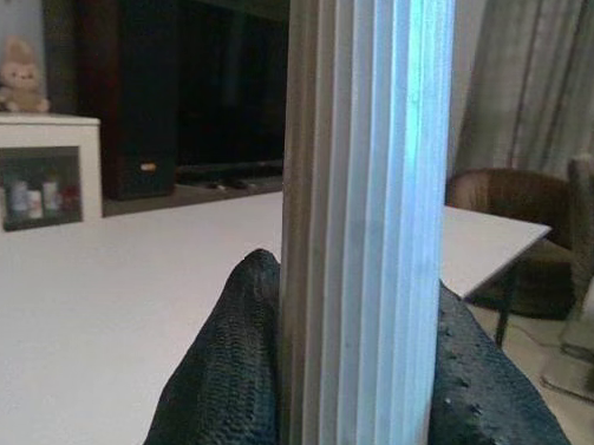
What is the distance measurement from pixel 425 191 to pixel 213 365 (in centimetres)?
3.7

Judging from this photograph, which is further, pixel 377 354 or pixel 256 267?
pixel 256 267

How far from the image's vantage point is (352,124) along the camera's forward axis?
0.061 meters

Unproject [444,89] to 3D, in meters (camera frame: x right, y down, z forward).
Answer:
(0.020, -0.018, 0.064)

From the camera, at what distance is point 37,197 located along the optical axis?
4.236 feet

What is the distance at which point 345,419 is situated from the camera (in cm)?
5.9

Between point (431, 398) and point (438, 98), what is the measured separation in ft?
0.131

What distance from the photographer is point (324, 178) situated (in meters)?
0.061

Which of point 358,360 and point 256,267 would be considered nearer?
point 358,360

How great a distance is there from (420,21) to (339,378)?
47mm

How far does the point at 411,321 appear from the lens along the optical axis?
0.061 meters

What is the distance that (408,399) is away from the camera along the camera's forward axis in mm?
60

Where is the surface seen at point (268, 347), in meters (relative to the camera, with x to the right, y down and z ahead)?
(-0.004, 0.018, 0.068)

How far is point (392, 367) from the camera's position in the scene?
0.060 meters

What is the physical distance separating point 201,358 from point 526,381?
1.75 inches

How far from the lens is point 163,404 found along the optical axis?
0.062 meters

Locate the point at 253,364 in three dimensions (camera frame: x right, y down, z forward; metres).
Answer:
(-0.006, 0.020, 0.065)

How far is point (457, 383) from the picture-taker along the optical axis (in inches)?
2.40

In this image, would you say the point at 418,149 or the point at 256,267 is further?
the point at 256,267
